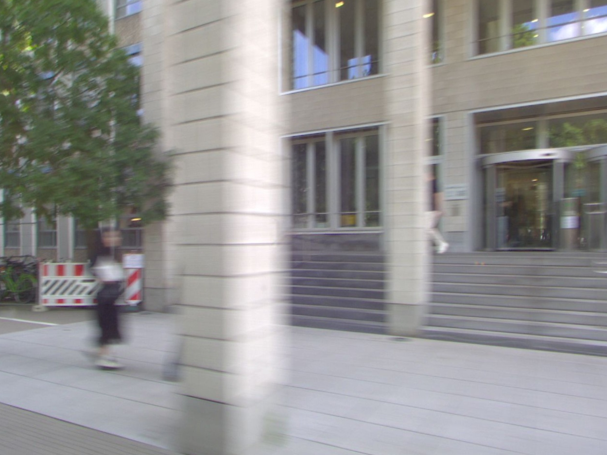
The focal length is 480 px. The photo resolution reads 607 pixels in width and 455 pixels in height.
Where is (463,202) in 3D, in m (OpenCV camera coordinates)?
(4.06, -0.60, 12.87)

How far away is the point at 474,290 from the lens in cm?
880

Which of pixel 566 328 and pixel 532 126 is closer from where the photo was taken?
pixel 566 328

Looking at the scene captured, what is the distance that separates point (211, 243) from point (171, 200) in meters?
7.66

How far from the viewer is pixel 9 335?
23.9 ft

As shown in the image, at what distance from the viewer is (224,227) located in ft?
10.1

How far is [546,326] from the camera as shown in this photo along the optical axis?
24.8 feet

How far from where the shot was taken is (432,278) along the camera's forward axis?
9.41 meters

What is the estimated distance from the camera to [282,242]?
3579mm

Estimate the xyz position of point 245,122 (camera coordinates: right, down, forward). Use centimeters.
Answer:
(-39, -66, 313)

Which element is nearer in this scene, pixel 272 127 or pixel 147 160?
pixel 272 127

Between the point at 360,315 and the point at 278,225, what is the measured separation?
545 cm

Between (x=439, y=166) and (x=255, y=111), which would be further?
(x=439, y=166)

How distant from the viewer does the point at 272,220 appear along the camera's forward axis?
11.4 feet

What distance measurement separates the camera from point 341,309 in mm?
9033

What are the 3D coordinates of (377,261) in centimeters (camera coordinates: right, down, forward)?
(157, 70, 1049)

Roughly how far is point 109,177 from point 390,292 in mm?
5767

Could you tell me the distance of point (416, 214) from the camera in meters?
7.95

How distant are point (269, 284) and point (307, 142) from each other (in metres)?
12.1

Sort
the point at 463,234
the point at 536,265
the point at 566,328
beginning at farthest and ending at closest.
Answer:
the point at 463,234
the point at 536,265
the point at 566,328

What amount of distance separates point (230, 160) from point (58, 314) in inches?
338

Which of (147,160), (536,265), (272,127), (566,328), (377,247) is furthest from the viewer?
(377,247)

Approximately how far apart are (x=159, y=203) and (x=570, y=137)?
14250 mm
